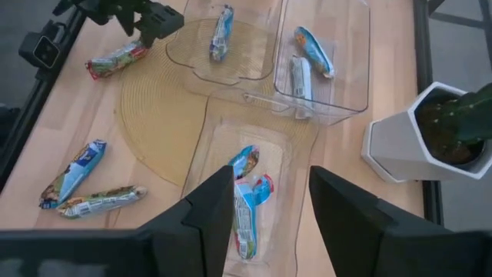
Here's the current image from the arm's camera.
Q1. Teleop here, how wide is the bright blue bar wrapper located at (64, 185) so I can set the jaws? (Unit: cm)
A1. Best guess: 3.0 cm.

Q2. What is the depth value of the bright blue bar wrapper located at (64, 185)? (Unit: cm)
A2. Approximately 38.2 cm.

